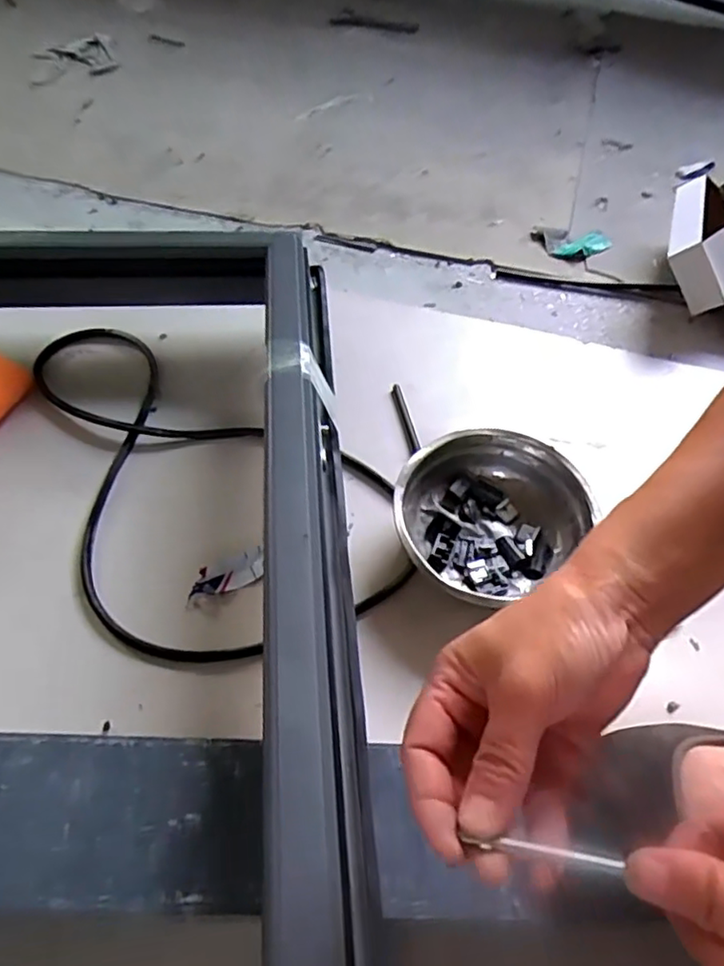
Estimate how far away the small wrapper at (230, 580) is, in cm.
57.4
